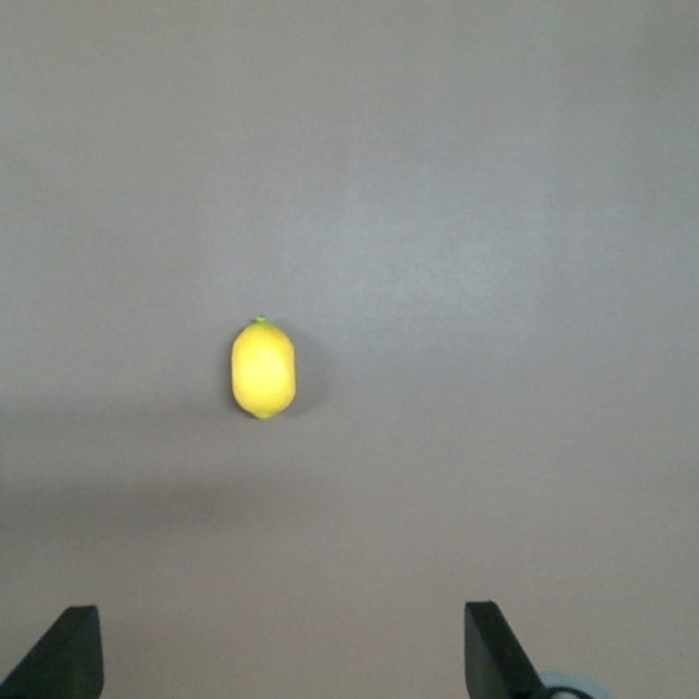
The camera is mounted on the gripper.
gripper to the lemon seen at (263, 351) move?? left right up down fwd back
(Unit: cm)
Move the gripper 4.0 cm left, 4.6 cm up and 38.7 cm forward.
